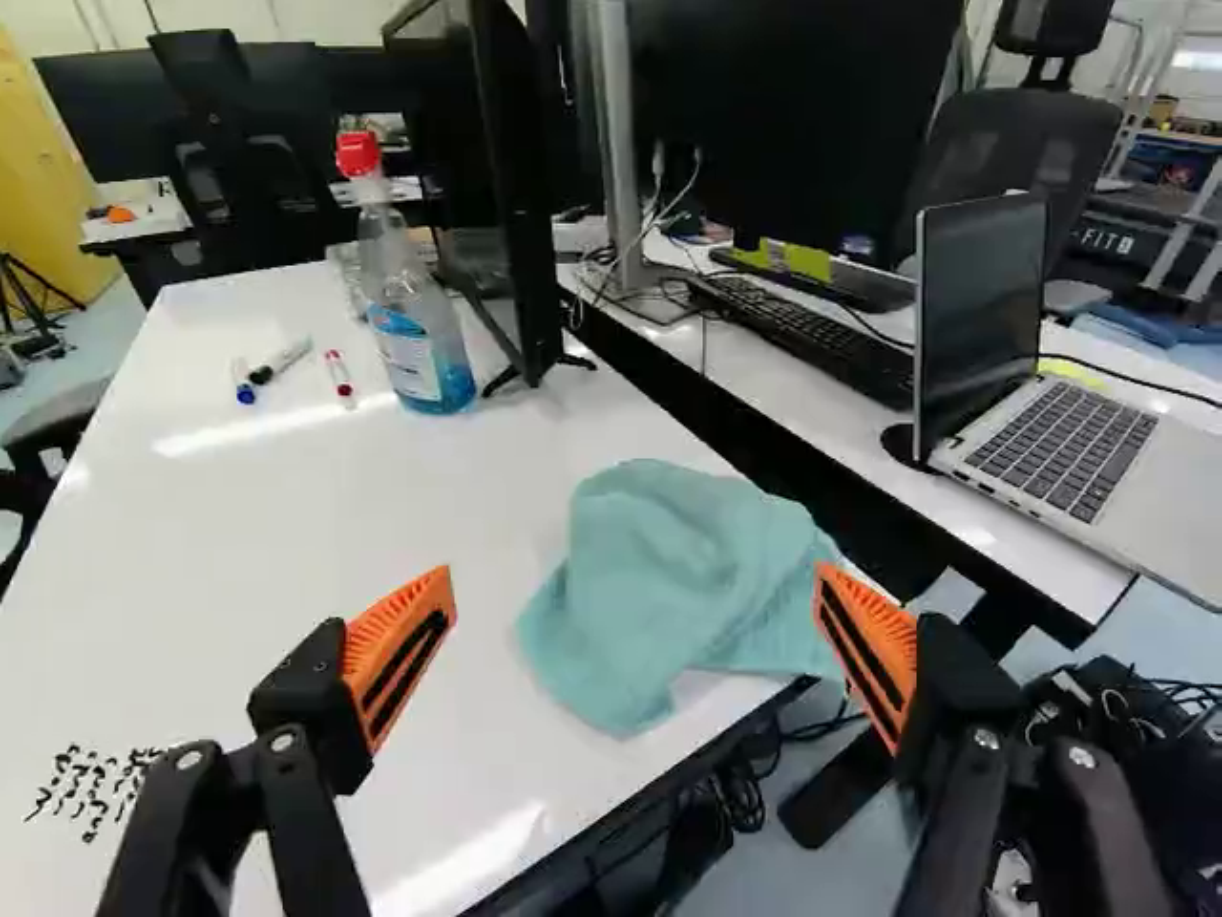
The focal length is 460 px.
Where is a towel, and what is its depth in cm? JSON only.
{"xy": [684, 572], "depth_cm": 31.7}
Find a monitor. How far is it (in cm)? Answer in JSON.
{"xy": [804, 100], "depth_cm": 51.1}
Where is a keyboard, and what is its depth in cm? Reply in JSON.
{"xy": [1066, 449], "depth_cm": 44.5}
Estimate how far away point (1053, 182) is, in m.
0.98
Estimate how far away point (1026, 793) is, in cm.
9.9
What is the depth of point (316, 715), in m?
0.11
